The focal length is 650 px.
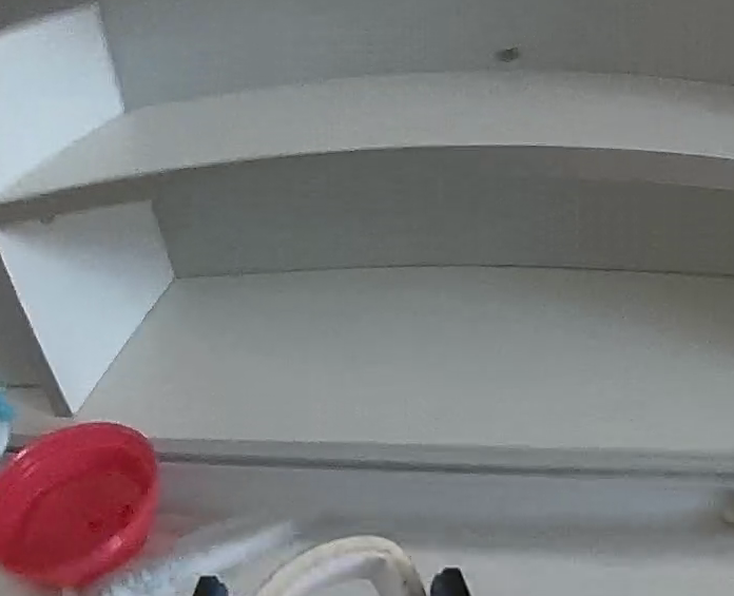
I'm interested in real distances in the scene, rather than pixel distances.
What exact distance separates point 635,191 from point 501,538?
0.23 m

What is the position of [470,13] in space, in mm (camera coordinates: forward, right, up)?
(320, 55, 153)

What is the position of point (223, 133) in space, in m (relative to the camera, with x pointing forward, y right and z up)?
(0.268, -0.059, 0.072)

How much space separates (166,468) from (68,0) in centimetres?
28.6

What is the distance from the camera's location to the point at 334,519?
23.6cm

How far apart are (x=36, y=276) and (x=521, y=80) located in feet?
0.83

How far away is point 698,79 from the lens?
31.0cm

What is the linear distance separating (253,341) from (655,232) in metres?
0.24

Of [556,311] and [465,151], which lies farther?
[556,311]

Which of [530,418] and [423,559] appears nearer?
[423,559]

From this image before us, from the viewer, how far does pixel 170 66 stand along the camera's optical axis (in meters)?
0.36

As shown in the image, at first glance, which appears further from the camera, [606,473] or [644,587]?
[606,473]

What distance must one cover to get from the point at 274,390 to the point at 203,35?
207mm

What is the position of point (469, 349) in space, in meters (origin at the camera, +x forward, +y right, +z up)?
(0.323, 0.051, -0.025)

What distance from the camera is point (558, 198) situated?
364mm

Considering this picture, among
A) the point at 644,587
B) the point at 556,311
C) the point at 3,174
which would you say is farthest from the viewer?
the point at 556,311

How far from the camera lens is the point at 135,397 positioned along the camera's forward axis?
1.058ft

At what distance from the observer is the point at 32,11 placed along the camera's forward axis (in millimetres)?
344

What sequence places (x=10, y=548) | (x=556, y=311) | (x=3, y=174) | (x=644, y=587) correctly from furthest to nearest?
(x=556, y=311)
(x=3, y=174)
(x=10, y=548)
(x=644, y=587)

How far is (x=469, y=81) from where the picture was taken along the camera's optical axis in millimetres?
306

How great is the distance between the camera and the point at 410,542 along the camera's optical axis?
0.22m

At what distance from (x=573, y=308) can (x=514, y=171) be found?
15.5 centimetres

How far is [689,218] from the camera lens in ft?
1.16
